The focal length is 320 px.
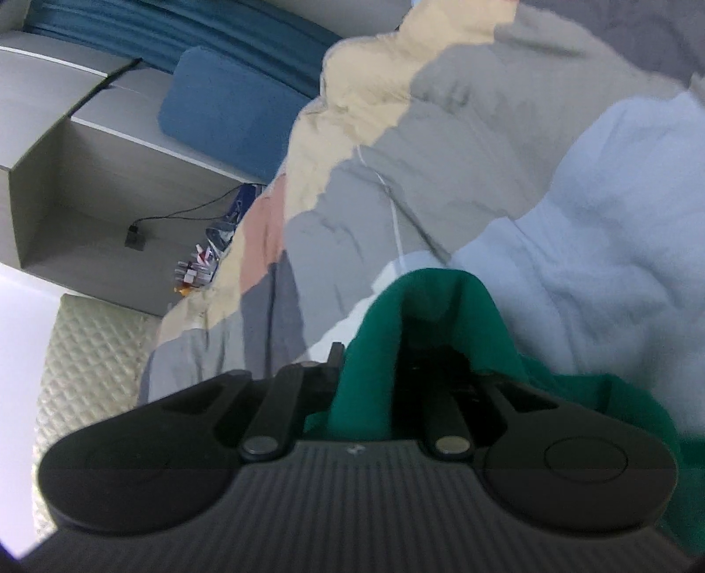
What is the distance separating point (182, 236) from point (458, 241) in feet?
4.529

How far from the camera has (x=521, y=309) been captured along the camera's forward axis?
14.9 cm

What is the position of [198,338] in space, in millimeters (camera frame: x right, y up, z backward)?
(-335, -146, -626)

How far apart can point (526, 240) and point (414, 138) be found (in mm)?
142

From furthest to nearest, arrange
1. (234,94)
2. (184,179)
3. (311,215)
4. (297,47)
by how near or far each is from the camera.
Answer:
(297,47)
(184,179)
(234,94)
(311,215)

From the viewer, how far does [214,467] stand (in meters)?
0.046

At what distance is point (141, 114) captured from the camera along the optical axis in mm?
1013

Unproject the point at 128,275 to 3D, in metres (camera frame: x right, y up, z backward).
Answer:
(-0.920, -0.023, -1.079)

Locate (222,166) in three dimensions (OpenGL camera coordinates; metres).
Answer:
(-0.519, 0.397, -1.143)

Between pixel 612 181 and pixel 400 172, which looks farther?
pixel 400 172

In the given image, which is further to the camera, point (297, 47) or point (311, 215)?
point (297, 47)

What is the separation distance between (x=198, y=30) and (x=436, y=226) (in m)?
1.849

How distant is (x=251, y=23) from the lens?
1.293 m

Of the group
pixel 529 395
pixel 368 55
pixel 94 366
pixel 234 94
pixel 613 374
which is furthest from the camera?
pixel 234 94

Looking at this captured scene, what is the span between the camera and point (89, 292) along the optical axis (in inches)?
35.79

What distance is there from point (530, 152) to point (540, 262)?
6.2cm

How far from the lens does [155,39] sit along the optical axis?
1198 millimetres

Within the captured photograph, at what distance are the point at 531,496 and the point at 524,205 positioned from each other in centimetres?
15.7

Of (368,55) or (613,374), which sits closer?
(613,374)

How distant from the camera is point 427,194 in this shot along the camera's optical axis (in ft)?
0.743

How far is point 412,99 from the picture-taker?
25.8cm

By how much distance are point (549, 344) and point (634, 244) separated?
62 millimetres

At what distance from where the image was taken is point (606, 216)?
114mm
